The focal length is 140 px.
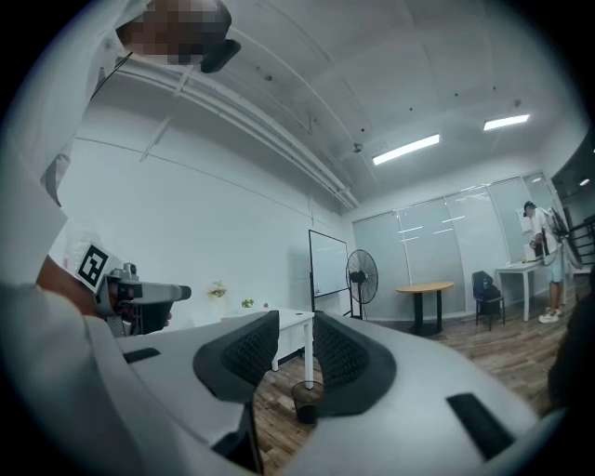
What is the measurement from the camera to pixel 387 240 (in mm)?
2912

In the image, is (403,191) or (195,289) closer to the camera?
(195,289)

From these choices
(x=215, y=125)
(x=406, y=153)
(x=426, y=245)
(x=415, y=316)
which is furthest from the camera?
(x=406, y=153)

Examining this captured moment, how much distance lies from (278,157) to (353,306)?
3690 mm

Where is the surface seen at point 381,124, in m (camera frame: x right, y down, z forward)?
(1.713, -2.369, 2.116)

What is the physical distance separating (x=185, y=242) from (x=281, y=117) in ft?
8.20

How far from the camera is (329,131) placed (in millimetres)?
2455

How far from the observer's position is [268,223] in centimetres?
181.1

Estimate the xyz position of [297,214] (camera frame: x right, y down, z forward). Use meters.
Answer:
(-0.006, -0.439, 2.330)

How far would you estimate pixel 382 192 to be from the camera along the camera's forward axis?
311.0 centimetres

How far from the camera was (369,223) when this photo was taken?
3.26 meters

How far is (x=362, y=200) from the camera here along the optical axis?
3465 mm

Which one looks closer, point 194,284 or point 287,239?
point 194,284

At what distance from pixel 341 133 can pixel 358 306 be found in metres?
3.96

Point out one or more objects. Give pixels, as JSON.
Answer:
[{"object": "trash bin", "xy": [306, 402]}]

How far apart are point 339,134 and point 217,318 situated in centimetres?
365.9

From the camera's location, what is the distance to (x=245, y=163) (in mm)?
1728

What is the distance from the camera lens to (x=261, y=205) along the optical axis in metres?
1.79
